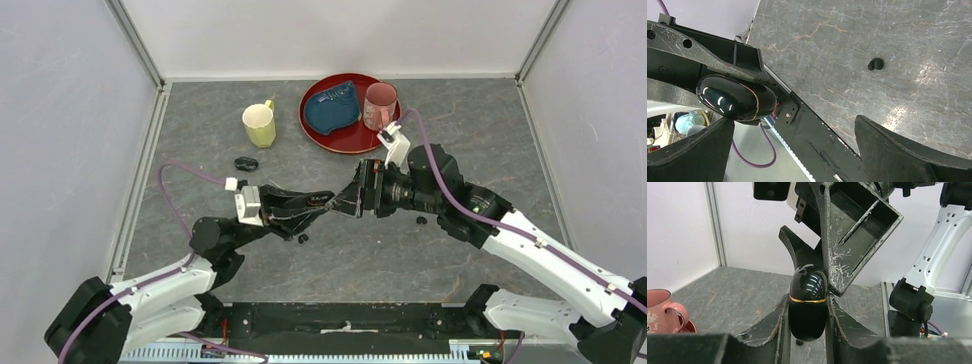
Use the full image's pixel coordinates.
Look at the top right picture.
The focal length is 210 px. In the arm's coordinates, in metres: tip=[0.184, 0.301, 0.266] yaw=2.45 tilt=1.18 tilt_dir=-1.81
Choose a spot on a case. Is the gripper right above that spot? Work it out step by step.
Case: pixel (736, 100)
Where the gripper would land: (915, 116)
Error right in the image ≈ -0.009 m
Error up in the image ≈ 0.013 m
Image right, in the arm's axes = (cos(yaw), sin(yaw)) = (cos(2.45), sin(2.45)) = (-0.770, 0.638)
Image up, in the arm's axes = (-sin(yaw), cos(yaw)) = (-0.638, -0.770)
Move = error right × image right + error up × image up = -0.009 × (-0.770, 0.638) + 0.013 × (-0.638, -0.770) = (-0.001, -0.016) m
Target = tip + move = (0.184, 0.301) + (-0.001, -0.016) = (0.183, 0.285) m
Length of the move = √((-0.001)² + (-0.016)²) = 0.016 m
Lined up (within 0.02 m)? 0.016 < 0.02, so yes
